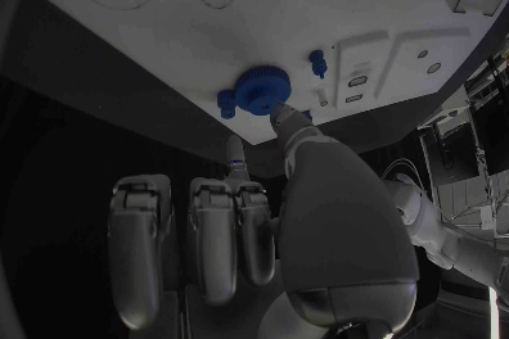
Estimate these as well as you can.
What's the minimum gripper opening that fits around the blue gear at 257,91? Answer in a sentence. I'd put it at 55 millimeters.
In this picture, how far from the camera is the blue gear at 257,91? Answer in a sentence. The depth is 165 millimeters.
